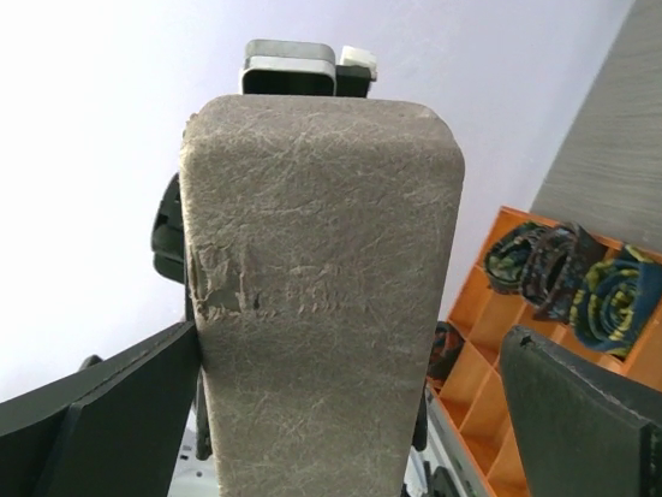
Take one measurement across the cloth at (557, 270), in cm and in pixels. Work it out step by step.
Real size ~ 9.1 cm
Opposite edges: (533, 313), (581, 229)
Size in the image = sqrt((581 - 533)**2 + (313 - 229)**2) = 97 px
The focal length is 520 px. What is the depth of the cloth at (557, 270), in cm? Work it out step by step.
Distance from the camera = focal length * real size / size in the image = 520 * 9.1 / 97 = 48.8 cm
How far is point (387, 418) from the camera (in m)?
0.164
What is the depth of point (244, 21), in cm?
68.6
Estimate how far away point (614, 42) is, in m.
0.695
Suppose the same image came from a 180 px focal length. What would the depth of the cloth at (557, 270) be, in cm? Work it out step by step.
Distance from the camera = focal length * real size / size in the image = 180 * 9.1 / 97 = 16.9 cm
